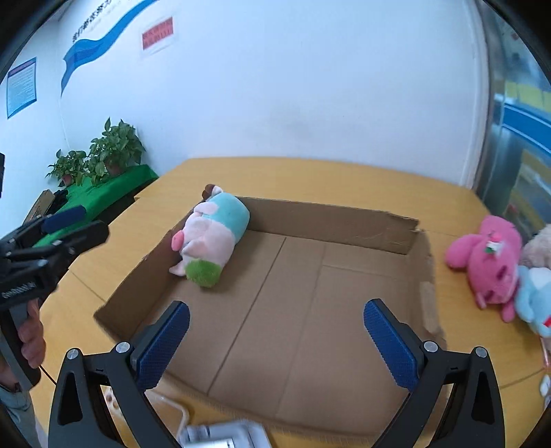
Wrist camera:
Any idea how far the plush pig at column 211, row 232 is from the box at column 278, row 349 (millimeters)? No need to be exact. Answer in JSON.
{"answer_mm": 205}

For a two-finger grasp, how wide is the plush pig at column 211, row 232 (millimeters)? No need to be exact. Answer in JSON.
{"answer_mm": 94}

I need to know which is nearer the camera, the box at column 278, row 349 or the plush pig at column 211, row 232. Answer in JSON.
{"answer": "box"}

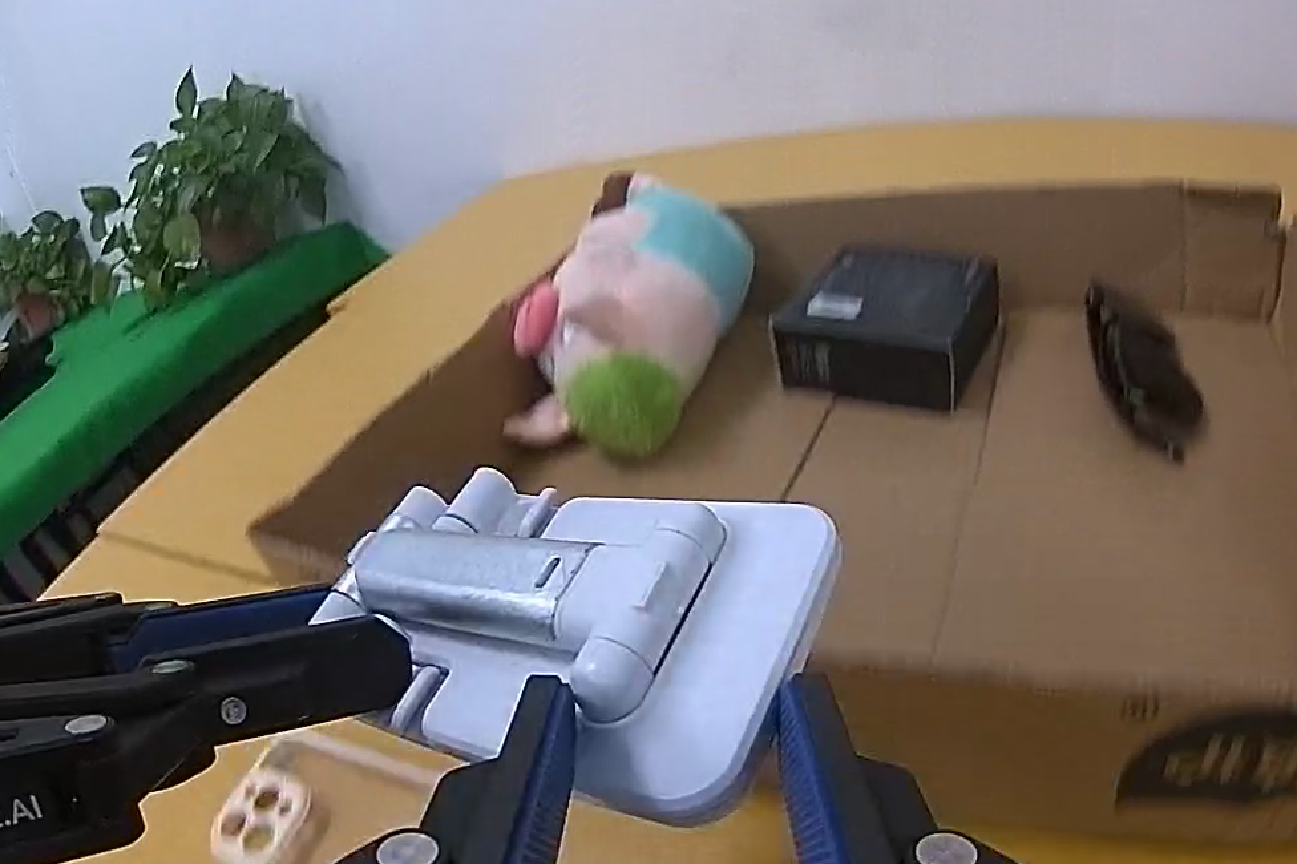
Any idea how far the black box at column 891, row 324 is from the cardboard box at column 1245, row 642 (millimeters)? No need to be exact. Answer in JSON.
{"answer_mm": 226}

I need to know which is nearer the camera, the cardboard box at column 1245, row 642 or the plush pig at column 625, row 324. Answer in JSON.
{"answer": "cardboard box"}

